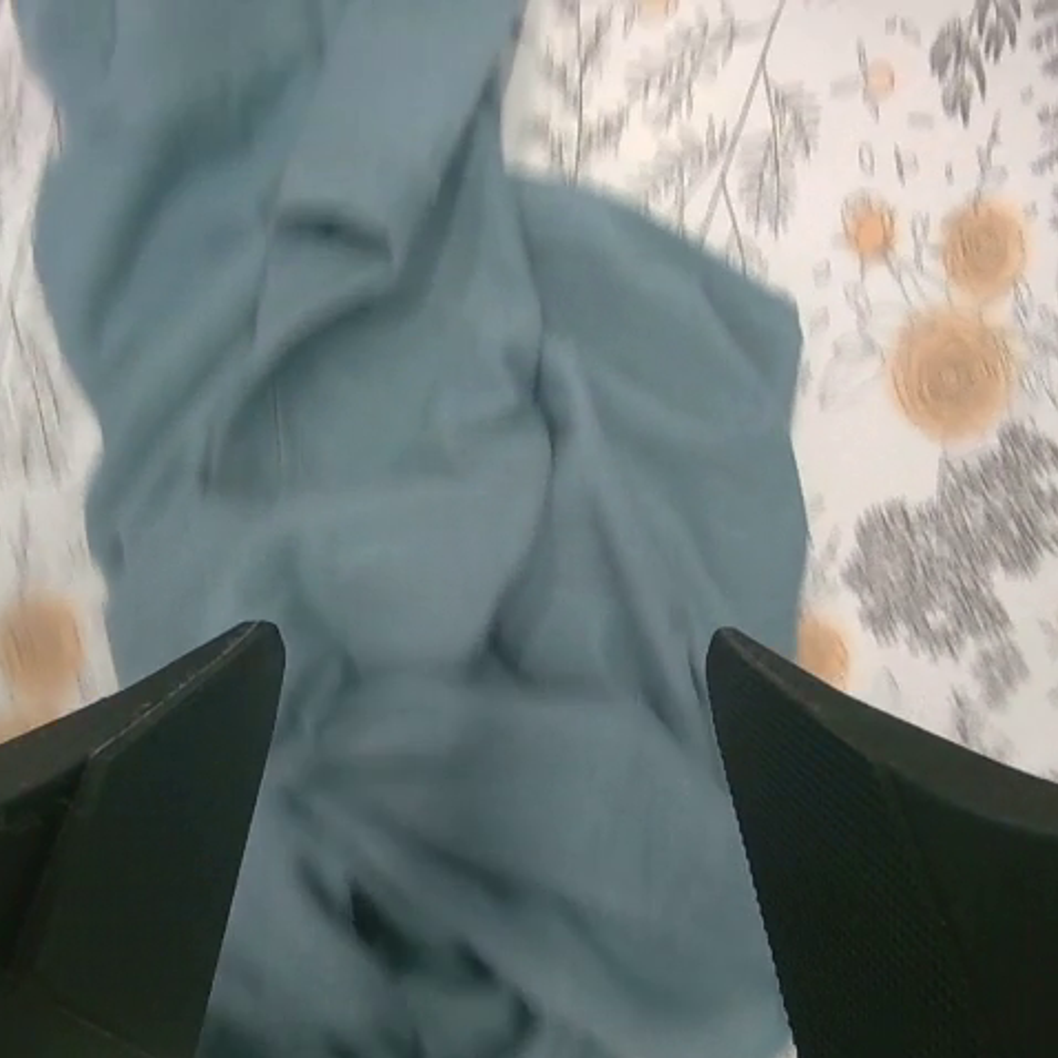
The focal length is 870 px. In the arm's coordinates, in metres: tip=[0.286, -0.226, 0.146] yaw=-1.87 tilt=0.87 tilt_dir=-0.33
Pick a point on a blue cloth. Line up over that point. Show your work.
Blue cloth: at (441, 419)
Spot straight below the gripper: (478, 598)
Gap right in the image ≈ -0.012 m
Gap up in the image ≈ 0.056 m
Image right, in the arm's axes = (cos(yaw), sin(yaw)) = (cos(-1.87), sin(-1.87)) = (-0.295, -0.956)
Image up, in the arm's axes = (-sin(yaw), cos(yaw)) = (0.956, -0.295)
Move = gap right × image right + gap up × image up = -0.012 × (-0.295, -0.956) + 0.056 × (0.956, -0.295) = (0.057, -0.005) m
New position = tip + move = (0.286, -0.226) + (0.057, -0.005) = (0.343, -0.231) m
Length of the move = √(0.057² + (-0.005)²) = 0.057 m
Lined up to begin with (within 0.02 m)? 0.057 ≥ 0.02, so no
